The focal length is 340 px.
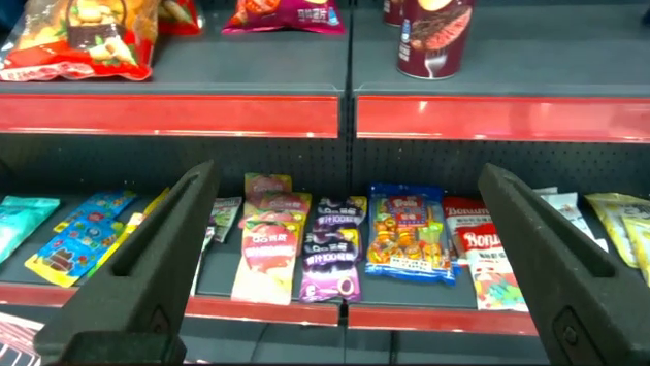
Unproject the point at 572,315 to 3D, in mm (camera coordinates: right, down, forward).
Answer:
(60, 32, 81)

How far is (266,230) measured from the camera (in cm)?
66.9

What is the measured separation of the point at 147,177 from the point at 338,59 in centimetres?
62.9

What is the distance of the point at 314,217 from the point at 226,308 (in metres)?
0.253

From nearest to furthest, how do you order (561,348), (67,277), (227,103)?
(561,348)
(227,103)
(67,277)

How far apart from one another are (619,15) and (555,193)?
0.357m

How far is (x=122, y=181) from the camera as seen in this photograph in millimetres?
822

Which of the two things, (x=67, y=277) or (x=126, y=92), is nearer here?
(x=126, y=92)

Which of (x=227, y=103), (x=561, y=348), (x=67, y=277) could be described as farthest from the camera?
(x=67, y=277)

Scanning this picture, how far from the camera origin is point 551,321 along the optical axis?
0.088 m

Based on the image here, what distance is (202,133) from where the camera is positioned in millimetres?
340

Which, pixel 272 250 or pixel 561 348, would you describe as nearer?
pixel 561 348

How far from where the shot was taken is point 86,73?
36.2cm

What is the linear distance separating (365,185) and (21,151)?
79.7cm

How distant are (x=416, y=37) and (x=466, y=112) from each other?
8.8 centimetres

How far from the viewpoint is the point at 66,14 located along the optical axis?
1.204 feet

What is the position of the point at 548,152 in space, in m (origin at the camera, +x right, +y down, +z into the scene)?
(0.467, -0.065, 0.700)

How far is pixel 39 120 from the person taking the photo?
0.361m

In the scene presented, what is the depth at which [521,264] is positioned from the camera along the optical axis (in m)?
0.103

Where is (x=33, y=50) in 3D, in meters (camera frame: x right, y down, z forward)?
(-0.311, -0.142, 0.361)

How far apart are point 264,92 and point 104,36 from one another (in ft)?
0.616

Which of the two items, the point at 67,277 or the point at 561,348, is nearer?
the point at 561,348

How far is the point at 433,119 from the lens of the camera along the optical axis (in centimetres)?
31.5
